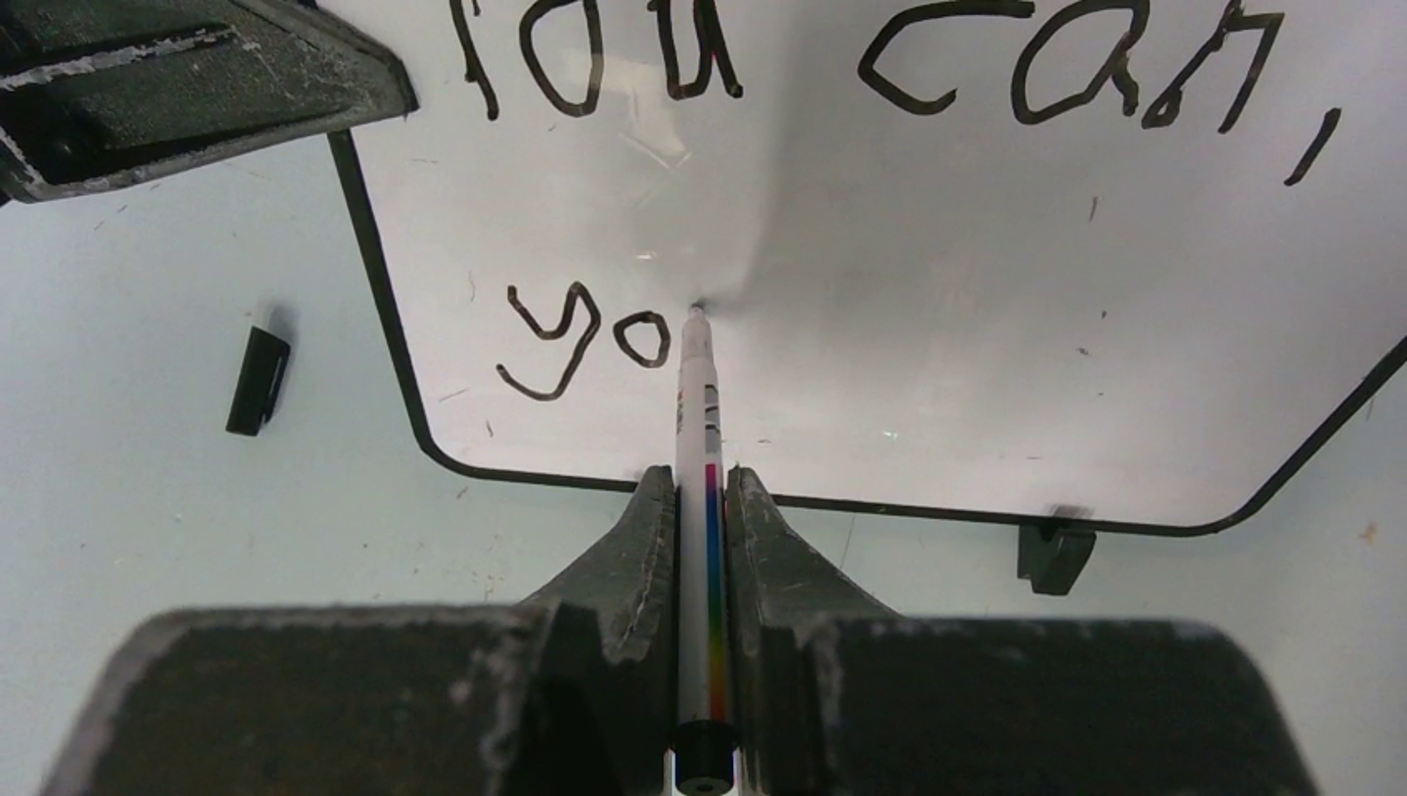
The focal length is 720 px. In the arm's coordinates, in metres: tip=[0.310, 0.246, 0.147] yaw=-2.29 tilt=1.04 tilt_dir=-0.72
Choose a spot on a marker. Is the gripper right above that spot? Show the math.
Marker: at (705, 737)
Spot straight below the gripper: (706, 483)
Offset right in the image ~ 0.001 m
Offset up in the image ~ -0.033 m
Image right, in the arm's axes = (cos(yaw), sin(yaw)) = (cos(-2.29), sin(-2.29)) = (-0.659, -0.752)
Image up, in the arm's axes = (-sin(yaw), cos(yaw)) = (0.752, -0.659)
Move = offset right * image right + offset up * image up = 0.001 * (-0.659, -0.752) + (-0.033) * (0.752, -0.659) = (-0.025, 0.021) m
New position = tip + move = (0.310, 0.246) + (-0.025, 0.021) = (0.285, 0.267) m
Length of the move = sqrt((-0.025)**2 + 0.021**2) = 0.033 m
Lined up (within 0.02 m)? 0.033 >= 0.02, so no
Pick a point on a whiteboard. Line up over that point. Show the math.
Whiteboard: at (1047, 274)
Spot straight below the gripper: (706, 483)
Offset right in the image ~ 0.091 m
Offset up in the image ~ 0.057 m
Image right, in the arm's axes = (cos(yaw), sin(yaw)) = (cos(-2.29), sin(-2.29)) = (-0.659, -0.752)
Image up, in the arm's axes = (-sin(yaw), cos(yaw)) = (0.752, -0.659)
Move = offset right * image right + offset up * image up = 0.091 * (-0.659, -0.752) + 0.057 * (0.752, -0.659) = (-0.017, -0.106) m
New position = tip + move = (0.310, 0.246) + (-0.017, -0.106) = (0.293, 0.140) m
Length of the move = sqrt((-0.017)**2 + (-0.106)**2) = 0.107 m
Lined up already (within 0.02 m)? 0.107 >= 0.02, so no
